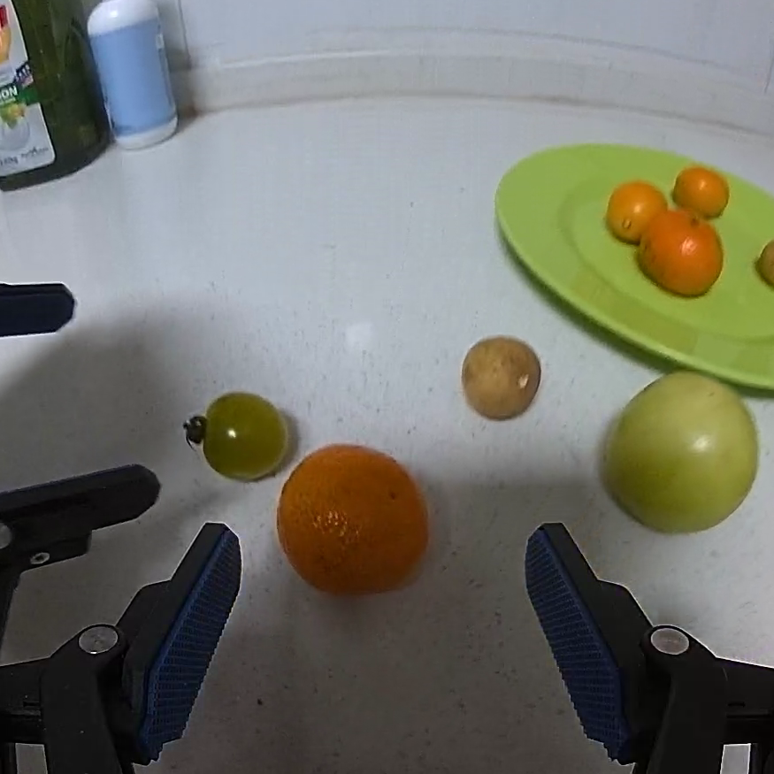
<question>If the green dish-soap bottle seen at (13, 17) were packed so it is in the same image column as the big pale green round fruit seen at (682, 448), would that mean pushing it right?</question>
<answer>yes</answer>
<question>Towing the big pale green round fruit seen at (682, 448) and the green dish-soap bottle seen at (13, 17) away from the lens together, is the green dish-soap bottle seen at (13, 17) the trailing one?</question>
<answer>no</answer>
<question>If the big pale green round fruit seen at (682, 448) and the large orange seen at (353, 519) were packed in a box in reverse order from how the photo shows them, which side would the large orange seen at (353, 519) be on, left or right?</question>
<answer>right</answer>
<question>If the green dish-soap bottle seen at (13, 17) is handed over to where the large orange seen at (353, 519) sits, which way does it travel in the image, right or left?</question>
<answer>right</answer>
<question>Would the green dish-soap bottle seen at (13, 17) need a longer hook than the big pale green round fruit seen at (682, 448) to pull it in to the camera?</question>
<answer>yes</answer>
<question>Measuring distance in pixels from the image's bottom edge, which of the large orange seen at (353, 519) or the green dish-soap bottle seen at (13, 17) is farther?</question>
<answer>the green dish-soap bottle</answer>
